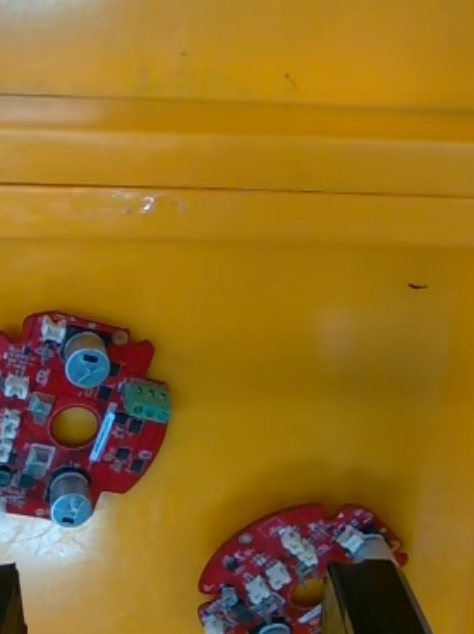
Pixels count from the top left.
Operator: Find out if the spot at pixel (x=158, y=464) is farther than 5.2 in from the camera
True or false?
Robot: True.
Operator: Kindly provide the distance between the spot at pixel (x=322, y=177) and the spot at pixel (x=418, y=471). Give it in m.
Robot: Best guess: 0.170 m.
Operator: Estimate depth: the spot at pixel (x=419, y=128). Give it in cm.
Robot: 21.7 cm from the camera.
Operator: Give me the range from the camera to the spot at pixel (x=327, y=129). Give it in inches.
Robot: The spot at pixel (x=327, y=129) sits about 7.9 in away.
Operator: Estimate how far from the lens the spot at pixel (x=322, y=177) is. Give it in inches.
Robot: I'd say 7.4 in.
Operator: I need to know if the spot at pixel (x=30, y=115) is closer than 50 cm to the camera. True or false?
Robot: True.
